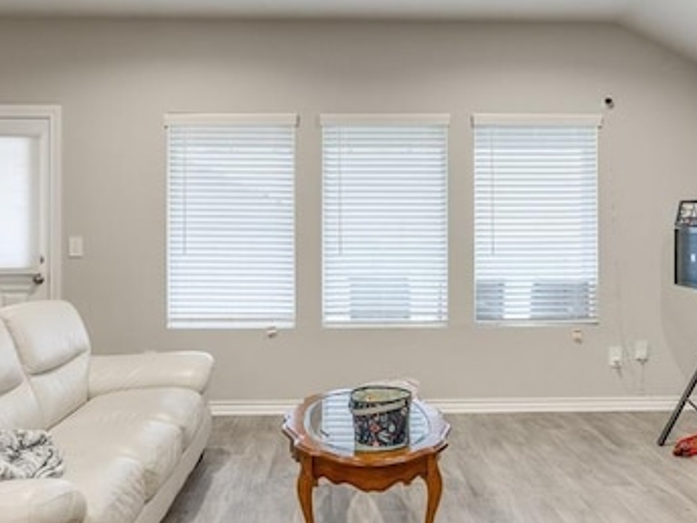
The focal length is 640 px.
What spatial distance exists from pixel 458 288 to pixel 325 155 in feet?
4.53

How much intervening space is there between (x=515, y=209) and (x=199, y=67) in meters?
2.53

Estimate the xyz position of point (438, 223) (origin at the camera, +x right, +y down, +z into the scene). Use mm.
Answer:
(672, -281, 4666)

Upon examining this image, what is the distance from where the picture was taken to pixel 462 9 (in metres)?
4.32

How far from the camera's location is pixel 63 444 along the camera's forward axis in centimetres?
273

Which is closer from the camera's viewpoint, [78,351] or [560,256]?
[78,351]

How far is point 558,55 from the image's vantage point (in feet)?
15.0

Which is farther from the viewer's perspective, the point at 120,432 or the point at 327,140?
the point at 327,140

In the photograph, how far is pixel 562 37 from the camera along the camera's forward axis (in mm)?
4576

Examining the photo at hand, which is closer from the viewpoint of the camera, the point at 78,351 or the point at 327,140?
the point at 78,351

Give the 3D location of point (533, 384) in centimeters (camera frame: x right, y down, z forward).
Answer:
(137, 89, 468)

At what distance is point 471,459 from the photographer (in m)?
3.75

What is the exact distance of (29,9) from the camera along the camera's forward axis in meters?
4.52

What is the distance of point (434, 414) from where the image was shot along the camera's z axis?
2913 mm

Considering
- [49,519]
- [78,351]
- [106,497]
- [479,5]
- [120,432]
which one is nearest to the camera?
[49,519]

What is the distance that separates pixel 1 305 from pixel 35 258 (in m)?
0.42

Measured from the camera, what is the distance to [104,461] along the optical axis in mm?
2450

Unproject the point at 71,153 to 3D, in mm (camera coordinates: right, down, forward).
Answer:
(-1966, -791, 4754)

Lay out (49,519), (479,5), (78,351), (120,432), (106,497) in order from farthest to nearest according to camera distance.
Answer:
(479,5) > (78,351) > (120,432) > (106,497) > (49,519)

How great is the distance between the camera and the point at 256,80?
4.68m

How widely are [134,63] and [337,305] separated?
7.48 feet

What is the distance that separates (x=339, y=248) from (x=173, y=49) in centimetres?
188

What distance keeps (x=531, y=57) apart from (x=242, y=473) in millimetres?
3422
